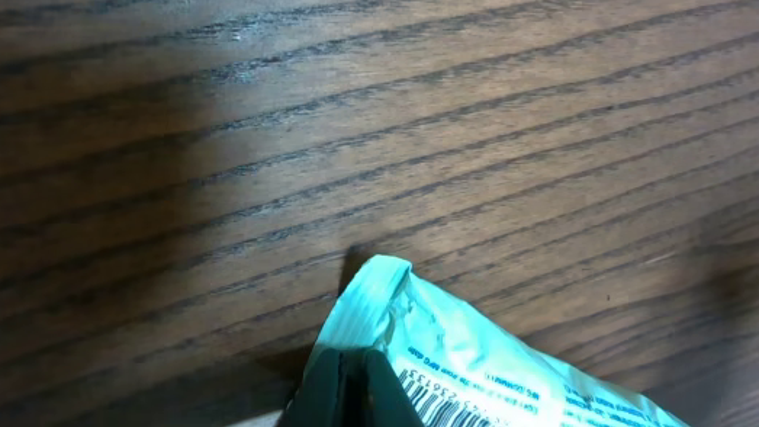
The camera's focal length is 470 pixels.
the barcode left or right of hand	right
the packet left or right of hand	right
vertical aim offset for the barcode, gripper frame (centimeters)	down: 0.8
